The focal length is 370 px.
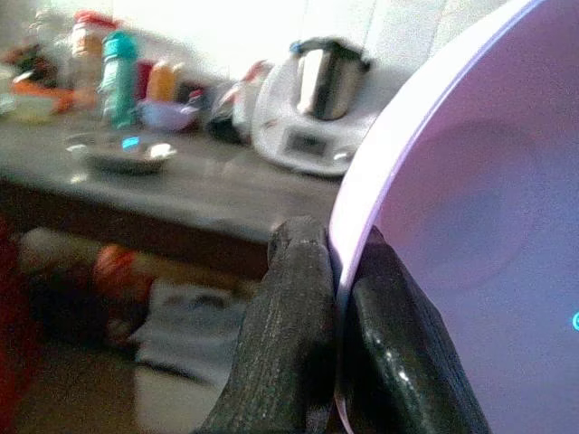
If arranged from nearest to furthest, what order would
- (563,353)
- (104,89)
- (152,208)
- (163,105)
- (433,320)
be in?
(433,320) → (563,353) → (152,208) → (104,89) → (163,105)

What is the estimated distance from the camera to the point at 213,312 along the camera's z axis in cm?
99.3

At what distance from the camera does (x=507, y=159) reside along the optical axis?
12.8cm

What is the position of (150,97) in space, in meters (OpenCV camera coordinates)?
(-0.392, -0.321, 1.026)

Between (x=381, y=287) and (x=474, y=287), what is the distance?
98mm

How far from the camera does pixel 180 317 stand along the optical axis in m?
0.953

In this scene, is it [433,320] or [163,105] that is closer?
[433,320]

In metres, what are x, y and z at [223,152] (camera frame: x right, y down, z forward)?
(-0.158, -0.141, 0.875)

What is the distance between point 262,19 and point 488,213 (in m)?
1.074

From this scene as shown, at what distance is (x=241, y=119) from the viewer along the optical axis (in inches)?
41.15

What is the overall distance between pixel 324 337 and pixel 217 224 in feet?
1.413

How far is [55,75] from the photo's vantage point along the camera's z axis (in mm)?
1013

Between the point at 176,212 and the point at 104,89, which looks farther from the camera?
the point at 104,89

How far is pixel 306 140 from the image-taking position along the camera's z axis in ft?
2.810

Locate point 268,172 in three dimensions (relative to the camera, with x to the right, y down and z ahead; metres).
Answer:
(-0.047, -0.085, 0.796)

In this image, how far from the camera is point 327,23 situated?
3.402 feet

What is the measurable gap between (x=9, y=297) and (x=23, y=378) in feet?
0.719

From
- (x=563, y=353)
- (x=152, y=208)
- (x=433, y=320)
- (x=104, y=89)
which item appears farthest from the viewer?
(x=104, y=89)

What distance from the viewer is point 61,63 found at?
3.378 ft

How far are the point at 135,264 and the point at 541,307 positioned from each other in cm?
106.1

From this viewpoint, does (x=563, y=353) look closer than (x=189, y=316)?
Yes

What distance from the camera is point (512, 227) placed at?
0.454 ft

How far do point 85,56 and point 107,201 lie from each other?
73.3 centimetres
